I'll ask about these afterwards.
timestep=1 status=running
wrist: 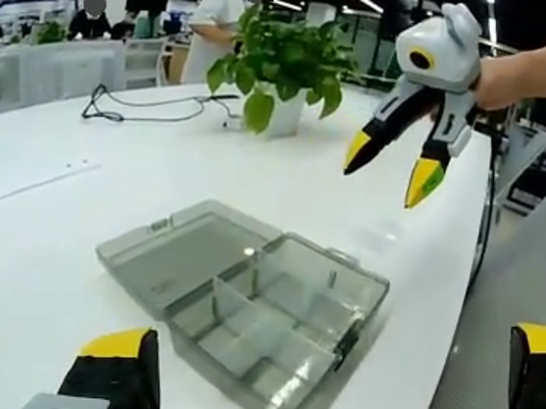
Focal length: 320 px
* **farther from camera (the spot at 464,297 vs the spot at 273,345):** The spot at 464,297
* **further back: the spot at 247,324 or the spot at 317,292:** The spot at 317,292
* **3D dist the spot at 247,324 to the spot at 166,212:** 213 millimeters
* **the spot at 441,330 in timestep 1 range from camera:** 270 millimeters
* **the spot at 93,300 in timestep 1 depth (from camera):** 257 millimeters
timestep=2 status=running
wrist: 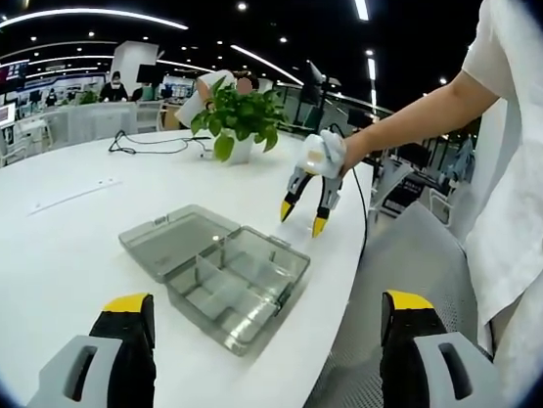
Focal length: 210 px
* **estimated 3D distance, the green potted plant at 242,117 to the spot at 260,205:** 334 millimeters
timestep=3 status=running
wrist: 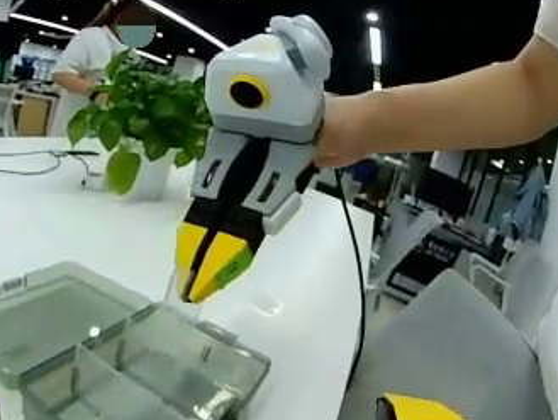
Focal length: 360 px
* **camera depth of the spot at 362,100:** 300 millimeters
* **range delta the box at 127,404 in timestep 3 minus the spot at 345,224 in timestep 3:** -1085 millimeters
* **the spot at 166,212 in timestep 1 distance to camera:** 407 millimeters
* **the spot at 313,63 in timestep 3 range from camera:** 218 millimeters
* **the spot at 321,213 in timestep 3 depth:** 1291 millimeters
